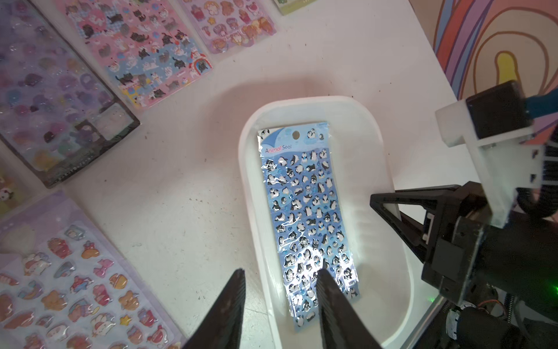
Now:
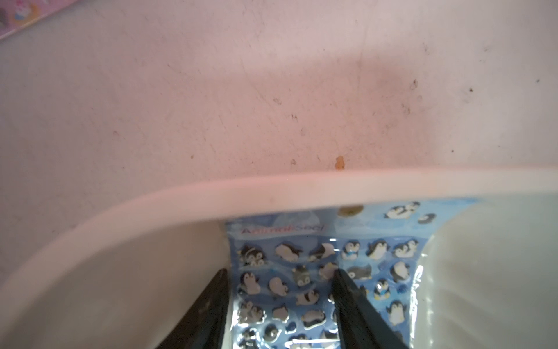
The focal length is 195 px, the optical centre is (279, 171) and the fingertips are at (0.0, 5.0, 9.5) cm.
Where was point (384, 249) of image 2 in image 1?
[315, 154]
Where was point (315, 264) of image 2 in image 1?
[293, 166]
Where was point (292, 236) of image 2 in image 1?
[286, 154]
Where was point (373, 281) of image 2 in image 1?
[317, 170]
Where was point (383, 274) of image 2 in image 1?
[320, 167]
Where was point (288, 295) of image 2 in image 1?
[287, 182]
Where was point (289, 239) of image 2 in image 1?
[282, 155]
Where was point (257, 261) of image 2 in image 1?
[273, 168]
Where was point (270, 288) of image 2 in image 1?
[279, 180]
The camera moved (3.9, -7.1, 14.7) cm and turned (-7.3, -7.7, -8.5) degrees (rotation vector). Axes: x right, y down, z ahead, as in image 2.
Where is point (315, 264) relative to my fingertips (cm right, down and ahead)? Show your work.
Same point in image 1: (293, 166)
Lens distortion: small
Without the rotation = (293, 166) rotated by (7.3, 7.7, 8.5) degrees = (322, 145)
Parallax in y = 145 - 264 = -119 px
Pixels from centre = 145 - 171 = -26 px
Depth = (focal length * move down - pixels from centre * move ahead) / parallax = (195 * (-7.1) - (-26) * 14.7) / (-119) = (-1384.5 - (-382.2)) / (-119) = -1002.3 / (-119) = 8.4 cm
Right of the camera ≈ 1.5 cm
Down from the camera ≈ 3.7 cm
From the fingertips = (right, down, depth) - fingertips = (1.5, 3.7, 8.4) - (0.0, 5.0, 9.5) = (1.5, -1.3, -1.1) cm
Between the fingers? maybe
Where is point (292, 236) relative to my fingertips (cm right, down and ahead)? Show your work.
Same point in image 1: (286, 154)
Lens distortion: small
Without the rotation = (286, 154) rotated by (7.3, 7.7, 8.5) degrees = (317, 131)
Parallax in y = 131 - 236 = -105 px
Pixels from centre = 131 - 171 = -40 px
Depth = (focal length * move down - pixels from centre * move ahead) / parallax = (195 * (-7.1) - (-40) * 14.7) / (-105) = (-1384.5 - (-588)) / (-105) = -796.5 / (-105) = 7.6 cm
Right of the camera ≈ 0.5 cm
Down from the camera ≈ 2.3 cm
From the fingertips = (right, down, depth) - fingertips = (0.5, 2.3, 7.6) - (0.0, 5.0, 9.5) = (0.5, -2.7, -1.9) cm
Between the fingers? no
